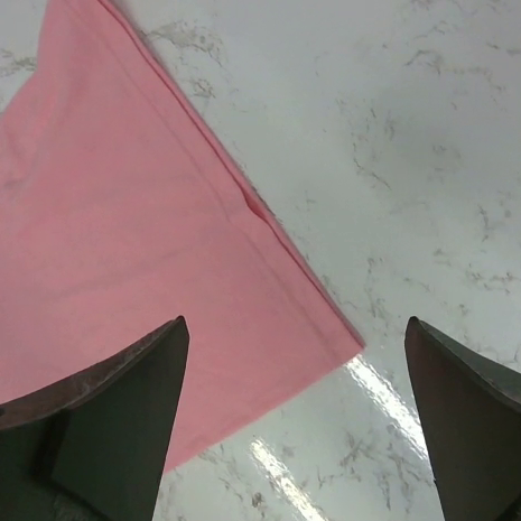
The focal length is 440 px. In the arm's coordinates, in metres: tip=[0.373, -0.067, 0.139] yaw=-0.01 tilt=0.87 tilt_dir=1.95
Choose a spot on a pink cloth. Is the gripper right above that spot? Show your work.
Pink cloth: pixel (102, 217)
Going straight down, the gripper lands at: (382, 289)
Error right in the image ≈ -0.223 m
Error up in the image ≈ 0.048 m
Image right, in the arm's axes = (cos(yaw), sin(yaw)) = (cos(-0.01), sin(-0.01)) = (1.000, -0.010)
Image up, in the arm's axes = (-sin(yaw), cos(yaw)) = (0.010, 1.000)
Move = error right × image right + error up × image up = -0.223 × (1.000, -0.010) + 0.048 × (0.010, 1.000) = (-0.223, 0.050) m
Target = tip + move = (0.373, -0.067) + (-0.223, 0.050) = (0.150, -0.017) m
Distance to move = √((-0.223)² + 0.050²) = 0.229 m
Lined up (within 0.02 m)? 0.229 ≥ 0.02, so no
